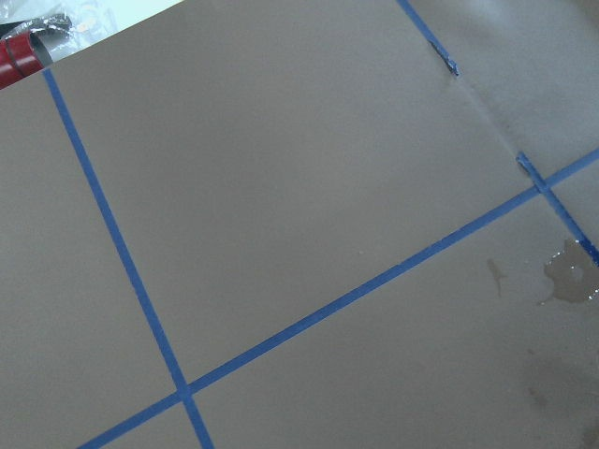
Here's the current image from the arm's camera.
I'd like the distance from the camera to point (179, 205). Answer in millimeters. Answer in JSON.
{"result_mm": 449}
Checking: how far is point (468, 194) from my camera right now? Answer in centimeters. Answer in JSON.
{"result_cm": 44.1}
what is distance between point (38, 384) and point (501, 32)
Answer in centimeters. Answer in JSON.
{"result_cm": 60.6}
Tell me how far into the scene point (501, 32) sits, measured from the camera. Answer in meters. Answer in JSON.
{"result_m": 0.493}
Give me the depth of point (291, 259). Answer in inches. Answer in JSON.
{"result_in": 16.9}
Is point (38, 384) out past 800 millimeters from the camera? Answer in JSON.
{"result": false}
